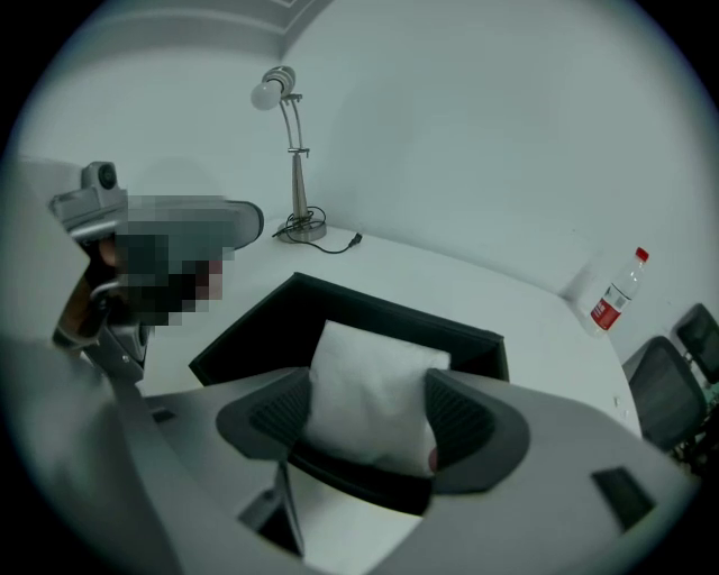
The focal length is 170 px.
Does the camera see pixel <420, 372> from a shorter distance than pixel <493, 268>? Yes
Is the separation between the white tissue pack near <371, 394> and the camera under 4 centimeters? No
Along the viewing direction, how far away is pixel <500, 234>? Tell me briefly. In this image, the depth of pixel <500, 234> is roughly 34.2 centimeters.
For this image, is the camera closer to pixel <334, 282> or not, when compared with pixel <361, 355>? No
Could you work out the distance between pixel <493, 268> and the white tissue pack near <371, 394>? Tell me briefly. The estimated distance from the white tissue pack near <371, 394> to pixel <493, 268> is 47.7 centimeters.
Please compute the straight-line distance between pixel <500, 234> and pixel <420, 372>. Tell me briefly. Between pixel <500, 234> and pixel <420, 372>, the distance is 43.6 centimeters.
What is the depth value of pixel <310, 163>? Tell me briefly. Pixel <310, 163> lies at roughly 51.5 centimeters from the camera.
